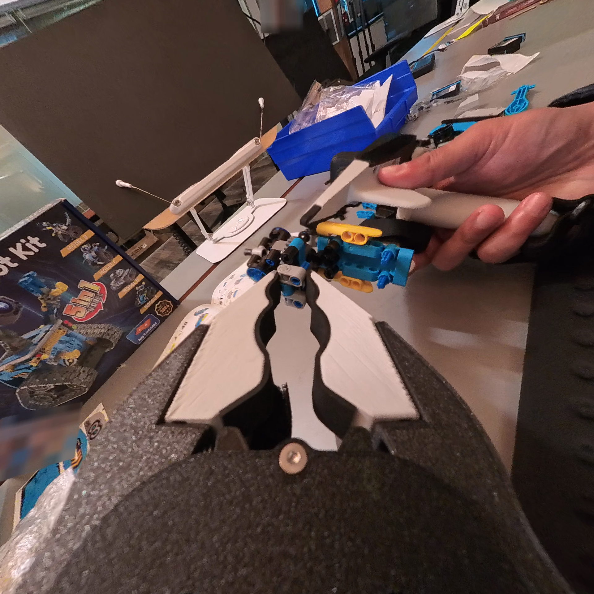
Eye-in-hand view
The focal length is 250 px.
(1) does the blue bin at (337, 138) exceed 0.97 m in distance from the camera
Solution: No.
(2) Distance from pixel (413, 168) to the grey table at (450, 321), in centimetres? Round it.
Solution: About 13 cm.
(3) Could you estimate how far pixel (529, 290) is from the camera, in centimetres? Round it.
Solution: The camera is 20 cm from pixel (529, 290).
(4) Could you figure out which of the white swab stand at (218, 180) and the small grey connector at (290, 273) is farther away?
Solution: The white swab stand lies farther out.
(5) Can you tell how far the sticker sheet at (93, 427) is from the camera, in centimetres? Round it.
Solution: I'd estimate 34 cm.
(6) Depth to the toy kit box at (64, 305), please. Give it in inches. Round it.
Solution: Approximately 14 in.
